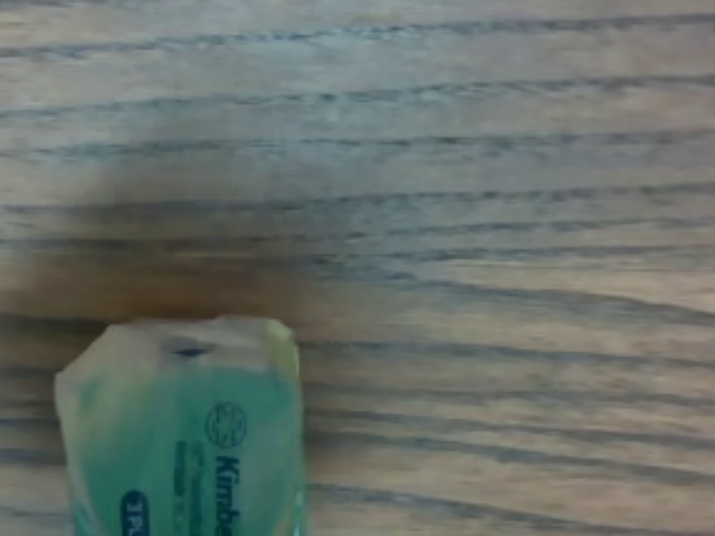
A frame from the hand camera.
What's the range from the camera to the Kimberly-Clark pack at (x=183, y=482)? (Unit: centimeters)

About 8.0 centimeters.

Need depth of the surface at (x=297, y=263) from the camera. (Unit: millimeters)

About 126 millimeters.

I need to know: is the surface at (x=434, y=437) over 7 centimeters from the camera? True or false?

True.

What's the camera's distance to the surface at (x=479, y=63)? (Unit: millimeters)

About 131 millimeters.

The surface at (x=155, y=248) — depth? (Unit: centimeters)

About 12.2 centimeters.

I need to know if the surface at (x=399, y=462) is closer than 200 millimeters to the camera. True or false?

True.

